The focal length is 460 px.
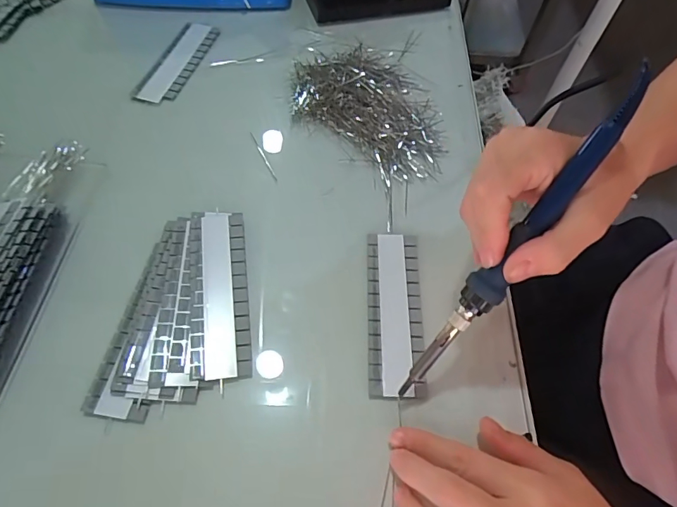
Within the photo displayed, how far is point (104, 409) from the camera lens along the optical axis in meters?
0.28

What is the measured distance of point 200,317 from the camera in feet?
1.04

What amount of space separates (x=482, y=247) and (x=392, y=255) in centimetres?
10.5

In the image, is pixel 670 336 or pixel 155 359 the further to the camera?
pixel 670 336

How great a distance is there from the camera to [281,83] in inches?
17.92

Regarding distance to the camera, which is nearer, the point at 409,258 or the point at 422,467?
the point at 422,467

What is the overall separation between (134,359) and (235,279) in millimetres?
84

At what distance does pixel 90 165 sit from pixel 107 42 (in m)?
0.19

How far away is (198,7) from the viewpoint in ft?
1.66

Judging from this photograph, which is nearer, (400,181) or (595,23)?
(400,181)

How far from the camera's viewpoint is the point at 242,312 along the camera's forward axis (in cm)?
32.2

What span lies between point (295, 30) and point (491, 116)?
0.61m

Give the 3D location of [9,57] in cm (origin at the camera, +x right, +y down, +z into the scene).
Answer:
(-31.4, -18.7, 44.2)

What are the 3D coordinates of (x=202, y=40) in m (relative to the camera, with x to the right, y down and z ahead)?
(-0.142, -0.222, 0.483)

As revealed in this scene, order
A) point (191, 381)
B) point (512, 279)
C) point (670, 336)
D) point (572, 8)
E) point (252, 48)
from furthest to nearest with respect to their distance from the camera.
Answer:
point (572, 8) > point (252, 48) > point (670, 336) > point (191, 381) > point (512, 279)

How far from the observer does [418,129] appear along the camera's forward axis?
42.9 centimetres

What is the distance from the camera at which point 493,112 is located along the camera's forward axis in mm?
981

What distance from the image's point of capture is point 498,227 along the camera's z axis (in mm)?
244

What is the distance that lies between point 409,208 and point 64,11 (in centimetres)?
42.4

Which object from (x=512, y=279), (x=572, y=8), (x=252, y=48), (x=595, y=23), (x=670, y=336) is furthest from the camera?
(x=572, y=8)

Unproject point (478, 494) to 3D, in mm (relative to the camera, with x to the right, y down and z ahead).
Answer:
(71, 123, 236)

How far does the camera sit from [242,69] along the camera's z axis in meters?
0.46

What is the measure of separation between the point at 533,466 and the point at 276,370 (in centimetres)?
16.3
